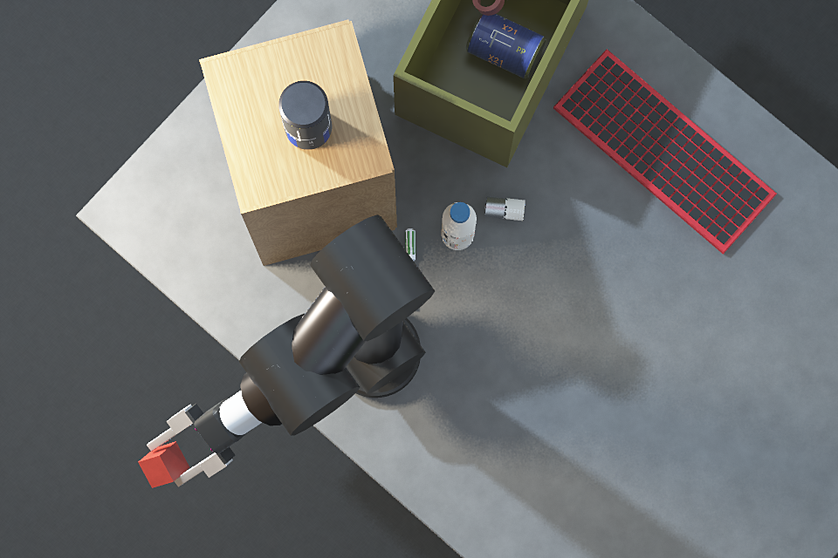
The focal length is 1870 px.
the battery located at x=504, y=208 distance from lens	2.95 meters
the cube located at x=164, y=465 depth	2.56 meters
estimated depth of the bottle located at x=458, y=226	2.84 meters
